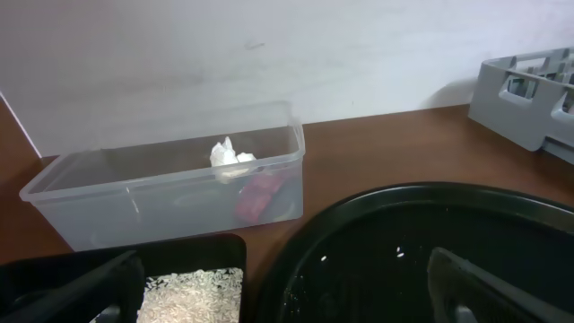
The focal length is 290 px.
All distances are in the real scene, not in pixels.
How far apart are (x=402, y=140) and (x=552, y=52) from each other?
32.2cm

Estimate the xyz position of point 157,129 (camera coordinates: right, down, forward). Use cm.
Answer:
(-28.3, -7.0, 63.0)

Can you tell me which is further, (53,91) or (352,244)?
(53,91)

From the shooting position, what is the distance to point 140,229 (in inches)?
13.46

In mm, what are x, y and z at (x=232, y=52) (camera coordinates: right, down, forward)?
(-105, -209, 555)

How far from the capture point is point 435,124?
556mm

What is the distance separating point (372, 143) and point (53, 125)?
663 mm

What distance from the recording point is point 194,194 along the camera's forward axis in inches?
12.47

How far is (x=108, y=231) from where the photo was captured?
340 millimetres

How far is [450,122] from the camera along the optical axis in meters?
0.555

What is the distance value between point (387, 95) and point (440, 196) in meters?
0.305

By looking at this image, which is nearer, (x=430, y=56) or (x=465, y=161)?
(x=465, y=161)

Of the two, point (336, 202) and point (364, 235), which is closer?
point (364, 235)

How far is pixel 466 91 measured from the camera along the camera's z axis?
0.605 m

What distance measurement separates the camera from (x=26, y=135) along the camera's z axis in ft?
2.048

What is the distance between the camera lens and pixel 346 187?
41.8 cm

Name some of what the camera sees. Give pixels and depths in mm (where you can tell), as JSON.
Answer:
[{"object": "clear tub", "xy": [161, 197]}, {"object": "round black tray", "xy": [430, 233], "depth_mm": 318}]

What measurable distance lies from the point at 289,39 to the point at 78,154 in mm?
396
